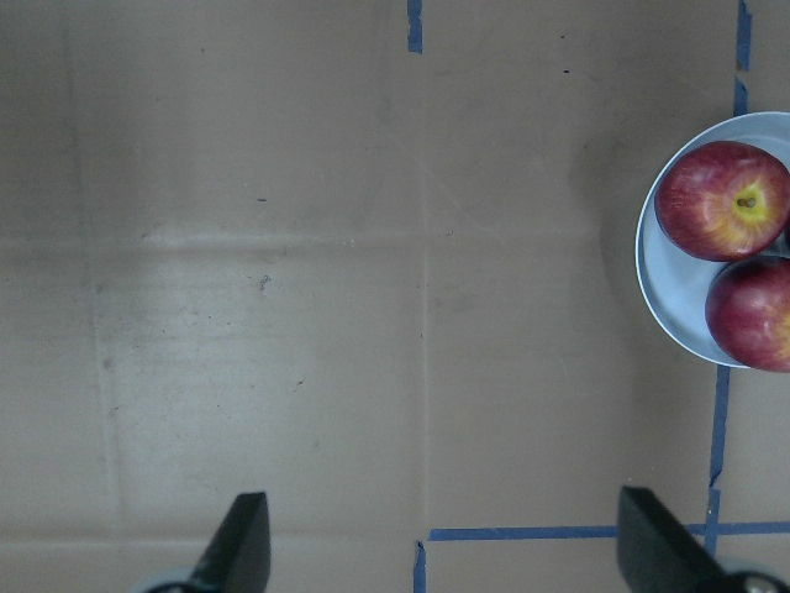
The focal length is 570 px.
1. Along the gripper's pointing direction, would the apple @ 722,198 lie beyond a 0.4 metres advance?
no
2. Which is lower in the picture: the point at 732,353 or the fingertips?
the fingertips
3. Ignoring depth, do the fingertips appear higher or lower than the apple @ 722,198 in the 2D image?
lower
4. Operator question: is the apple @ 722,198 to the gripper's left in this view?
no
